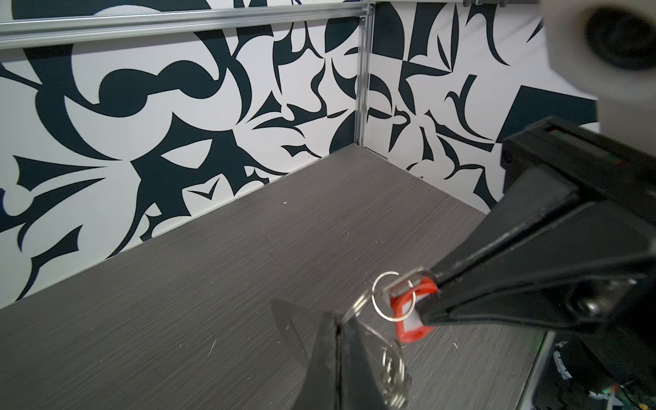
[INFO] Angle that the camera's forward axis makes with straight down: 49 degrees
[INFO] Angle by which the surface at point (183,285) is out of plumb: 90 degrees
